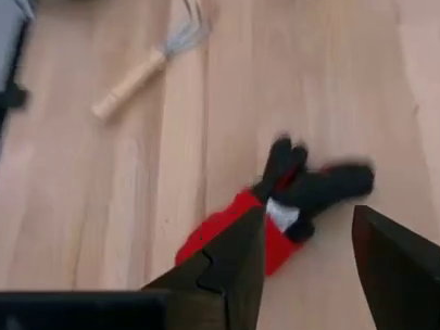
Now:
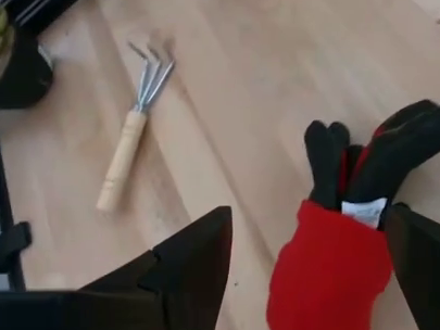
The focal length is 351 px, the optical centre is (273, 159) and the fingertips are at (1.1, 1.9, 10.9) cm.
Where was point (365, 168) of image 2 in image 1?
[296, 188]
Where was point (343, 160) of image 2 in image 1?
[289, 174]
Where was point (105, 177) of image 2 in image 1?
[111, 90]
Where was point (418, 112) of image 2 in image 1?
[346, 171]
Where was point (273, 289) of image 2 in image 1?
[190, 235]
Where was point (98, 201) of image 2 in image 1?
[95, 106]
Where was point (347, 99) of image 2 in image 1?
[320, 127]
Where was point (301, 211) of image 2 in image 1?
[240, 194]
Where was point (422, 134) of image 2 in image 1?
[338, 184]
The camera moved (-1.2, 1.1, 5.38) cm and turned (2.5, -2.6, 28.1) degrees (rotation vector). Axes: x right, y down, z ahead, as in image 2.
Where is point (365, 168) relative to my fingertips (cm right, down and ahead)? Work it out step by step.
Same point in image 1: (296, 188)
Lens distortion: small
With the camera's turn undone = (296, 188) rotated by (-2.5, 2.6, -28.1) degrees = (326, 185)
Disparity in x = 326 − 365 = -39 px
Pixels from centre = 326 − 273 = 53 px
Depth = (focal length × move right − pixels from centre × move ahead) / disparity = (351 × (-1.2) − 53 × 5.38) / (-39) = (-421.2 − 285.14) / (-39) = -706.34 / (-39) = 18.1 cm
Right of the camera = (x − centre x) × depth / focal length = (365 − 273) × 18.1 / 351 = 4.7 cm
Down from the camera = (y − centre y) × depth / focal length = (168 − 159) × 18.1 / 351 = 0.5 cm
From the fingertips = (right, down, depth) − fingertips = (4.7, 0.5, 18.1) − (1.1, 1.9, 10.9) = (3.6, -1.4, 7.2) cm
Between the fingers? no
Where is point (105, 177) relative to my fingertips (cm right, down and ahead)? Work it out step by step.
Same point in image 1: (111, 90)
Lens distortion: small, but the shift is too small to rely on once the turn is undone
Estimated depth ≈ 30.1 cm
Right of the camera = (x − centre x) × depth / focal length = (105 − 273) × 30.1 / 351 = -14.4 cm
Down from the camera = (y − centre y) × depth / focal length = (177 − 159) × 30.1 / 351 = 1.5 cm
From the fingertips = (right, down, depth) − fingertips = (-14.4, 1.5, 30.1) − (1.1, 1.9, 10.9) = (-15.5, -0.4, 19.2) cm
Between the fingers? no
